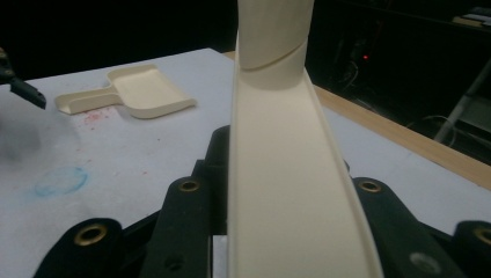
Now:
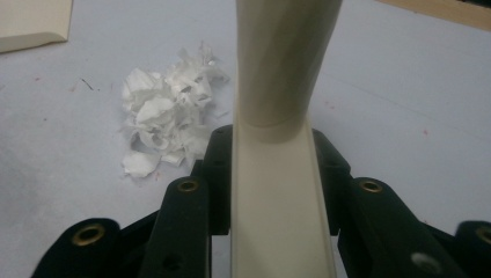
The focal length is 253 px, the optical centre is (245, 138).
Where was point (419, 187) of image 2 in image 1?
out of view
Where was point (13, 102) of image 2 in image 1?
[123, 190]
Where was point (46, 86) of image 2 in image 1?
[151, 181]
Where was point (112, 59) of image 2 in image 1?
hidden
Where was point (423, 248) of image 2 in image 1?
on the gripper
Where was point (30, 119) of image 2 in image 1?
[135, 211]
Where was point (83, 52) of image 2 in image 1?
[184, 156]
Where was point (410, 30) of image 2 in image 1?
[477, 204]
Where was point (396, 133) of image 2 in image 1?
out of view
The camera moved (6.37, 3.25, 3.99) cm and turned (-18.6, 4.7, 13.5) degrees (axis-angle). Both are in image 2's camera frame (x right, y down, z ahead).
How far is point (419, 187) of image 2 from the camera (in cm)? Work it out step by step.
Same point in image 1: out of view, so can't triangulate
Depth ≈ 16.7 cm
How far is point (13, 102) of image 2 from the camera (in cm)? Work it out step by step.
Same point in image 1: (123, 190)
Lens distortion: small
Without the rotation = (123, 190) rotated by (18.6, -4.7, -13.5) degrees = (107, 138)
Disparity in x = 107 - 13 = 94 px
Pixels from centre = 107 - 245 = -138 px
Depth = (focal length × move right - pixels from centre × move ahead) / disparity = (253 × 6.37 - (-138) × 3.99) / 94 = (1611.61 - (-550.62)) / 94 = 2162.23 / 94 = 23.0 cm
